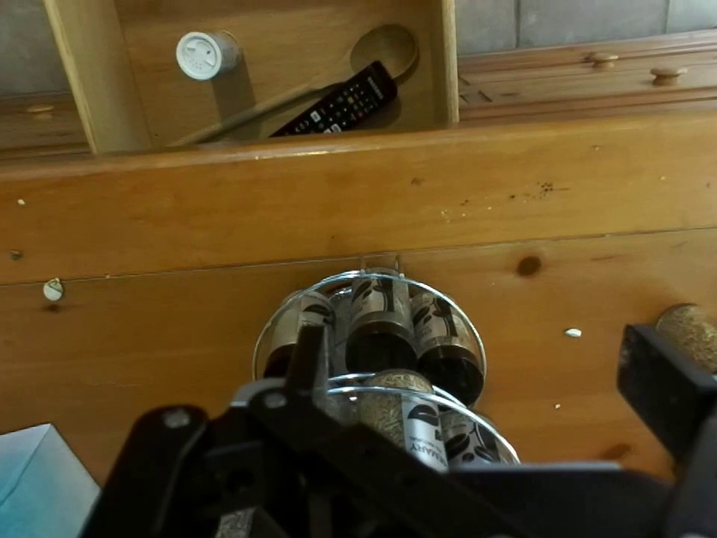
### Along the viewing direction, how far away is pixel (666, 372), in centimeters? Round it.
Roughly 13 cm from the viewpoint.

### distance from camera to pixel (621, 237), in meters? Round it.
Looks like 0.41 m.

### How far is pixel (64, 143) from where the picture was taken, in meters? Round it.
Roughly 0.69 m from the viewpoint.

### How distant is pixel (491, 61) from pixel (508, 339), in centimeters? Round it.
Somewhere around 76 cm.

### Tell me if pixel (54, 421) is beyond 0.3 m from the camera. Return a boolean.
true

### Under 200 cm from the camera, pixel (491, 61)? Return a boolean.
true

